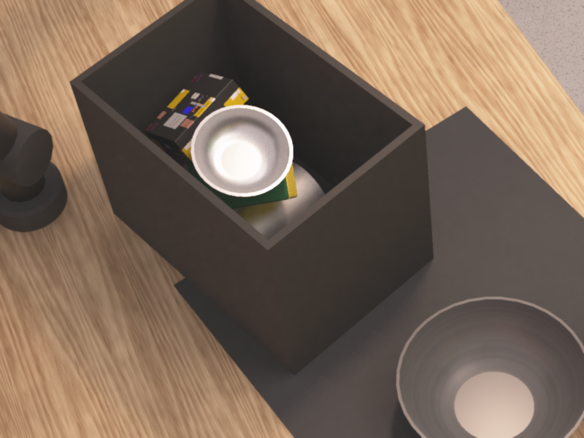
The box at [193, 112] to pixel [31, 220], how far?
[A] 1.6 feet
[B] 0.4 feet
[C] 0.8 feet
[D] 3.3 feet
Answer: [C]
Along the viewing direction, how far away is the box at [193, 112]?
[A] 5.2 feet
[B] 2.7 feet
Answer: [A]
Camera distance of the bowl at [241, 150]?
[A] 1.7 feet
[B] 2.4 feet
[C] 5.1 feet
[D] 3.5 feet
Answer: [C]
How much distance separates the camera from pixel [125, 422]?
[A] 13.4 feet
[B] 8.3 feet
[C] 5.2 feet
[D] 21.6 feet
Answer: [C]
